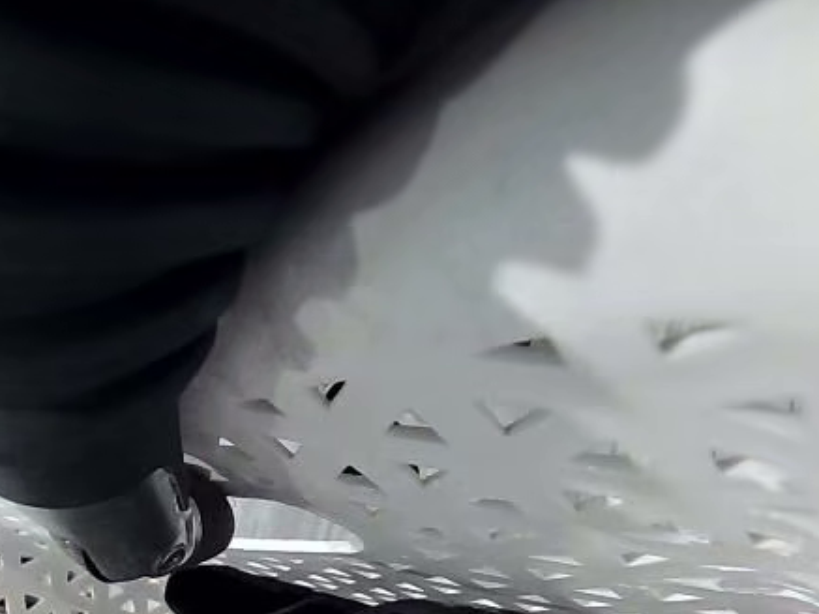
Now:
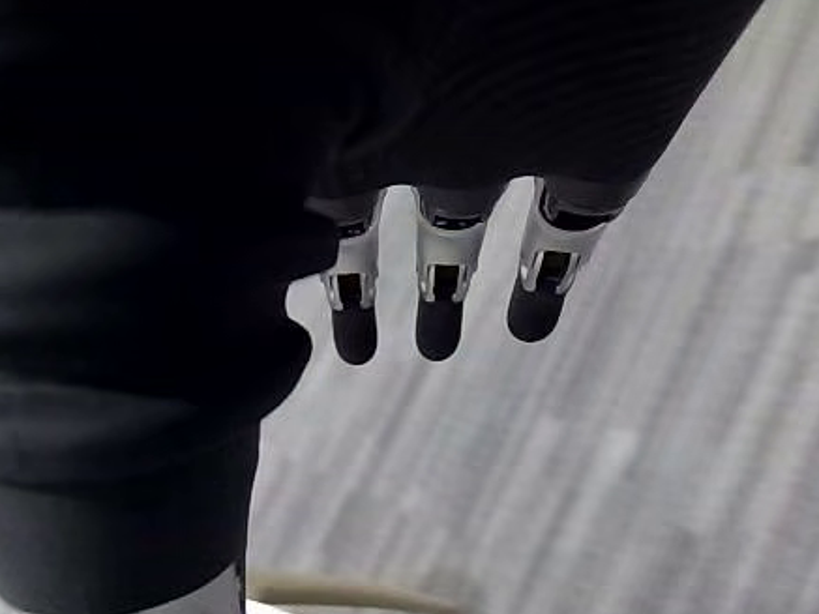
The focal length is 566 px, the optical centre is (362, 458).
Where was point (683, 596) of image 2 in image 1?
out of view
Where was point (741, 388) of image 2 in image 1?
hidden
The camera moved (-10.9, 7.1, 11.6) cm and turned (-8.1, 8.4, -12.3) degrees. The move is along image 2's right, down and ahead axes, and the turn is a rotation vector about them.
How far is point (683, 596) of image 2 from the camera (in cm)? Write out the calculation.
In image 1: out of view, so can't triangulate
Depth by eye ≈ 58.6 cm
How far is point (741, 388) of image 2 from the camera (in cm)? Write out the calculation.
In image 1: hidden, so can't triangulate
Depth by eye ≈ 62.8 cm
